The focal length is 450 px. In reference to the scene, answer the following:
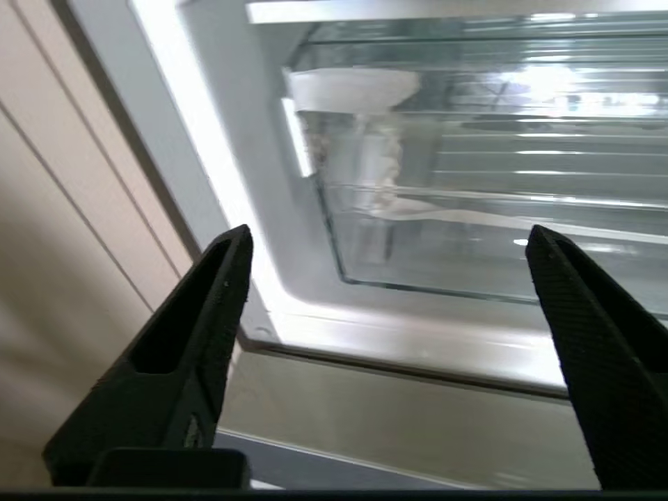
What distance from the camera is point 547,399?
0.881 ft

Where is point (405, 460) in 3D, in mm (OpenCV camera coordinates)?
(41, 120, 255)

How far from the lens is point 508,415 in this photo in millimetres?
265

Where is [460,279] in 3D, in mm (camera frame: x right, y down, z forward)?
(72, 16, 252)

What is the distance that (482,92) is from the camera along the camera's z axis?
0.578 feet

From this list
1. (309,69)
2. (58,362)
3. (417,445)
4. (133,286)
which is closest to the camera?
(309,69)

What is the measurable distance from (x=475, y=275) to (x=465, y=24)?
0.133 m

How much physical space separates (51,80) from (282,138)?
0.125 meters

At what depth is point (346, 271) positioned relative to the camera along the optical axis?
0.271 metres

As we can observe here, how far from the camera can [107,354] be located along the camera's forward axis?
48.5cm

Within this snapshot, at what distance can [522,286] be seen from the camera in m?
0.242

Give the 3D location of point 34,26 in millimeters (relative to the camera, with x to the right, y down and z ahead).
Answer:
(-137, -103, 212)

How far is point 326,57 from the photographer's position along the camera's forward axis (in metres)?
0.183

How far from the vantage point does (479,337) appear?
0.256 metres

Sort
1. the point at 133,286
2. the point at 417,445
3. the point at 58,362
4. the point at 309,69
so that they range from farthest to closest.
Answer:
the point at 58,362, the point at 133,286, the point at 417,445, the point at 309,69

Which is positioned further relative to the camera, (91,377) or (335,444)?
(91,377)

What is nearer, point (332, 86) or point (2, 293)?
point (332, 86)

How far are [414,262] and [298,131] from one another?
0.098m

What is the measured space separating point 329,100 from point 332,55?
0.064 ft

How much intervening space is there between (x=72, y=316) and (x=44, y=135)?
236mm

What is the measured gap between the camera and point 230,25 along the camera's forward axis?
0.177 meters

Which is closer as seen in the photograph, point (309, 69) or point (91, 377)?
point (309, 69)

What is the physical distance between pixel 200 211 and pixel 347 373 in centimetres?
14.1
